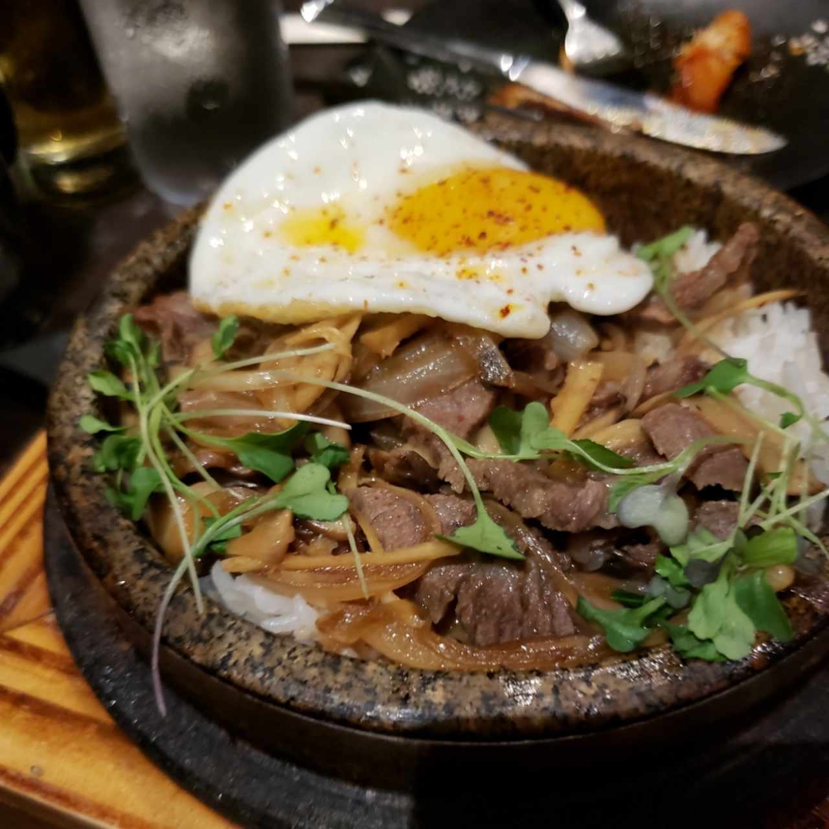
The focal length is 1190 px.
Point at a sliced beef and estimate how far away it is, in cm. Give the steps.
Location: (524, 488)
Edge pixels: (408, 440), (616, 522)
Span in the image = √((616 - 408)² + (522 - 440)²) = 224 px
Actual span ≈ 4.3 cm
Distance from the camera = focal length × actual span / span in the image = 1190 × 4.3 / 224 = 22.8 cm
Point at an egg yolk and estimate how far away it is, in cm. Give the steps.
Location: (491, 212)
Edge pixels: (388, 219), (595, 206)
Span in the image = √((595 - 388)² + (219 - 206)²) = 207 px
Actual span ≈ 4.9 cm
Distance from the camera = focal length × actual span / span in the image = 1190 × 4.9 / 207 = 28.2 cm
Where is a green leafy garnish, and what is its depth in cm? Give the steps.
Location: (541, 440)
Edge pixels: (456, 440), (633, 462)
Span in the image = √((633 - 456)² + (462 - 440)²) = 178 px
Actual span ≈ 3.5 cm
Distance from the camera = focal length × actual span / span in the image = 1190 × 3.5 / 178 = 23.4 cm
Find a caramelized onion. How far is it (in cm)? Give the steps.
Location: (443, 651)
Edge pixels: (317, 624), (605, 653)
Span in the image = √((605 - 317)² + (653 - 624)²) = 289 px
Actual span ≈ 5.4 cm
Distance from the camera = focal length × actual span / span in the image = 1190 × 5.4 / 289 = 22.2 cm
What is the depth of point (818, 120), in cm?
35.7
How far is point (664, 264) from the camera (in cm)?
28.2
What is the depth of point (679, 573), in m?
0.218
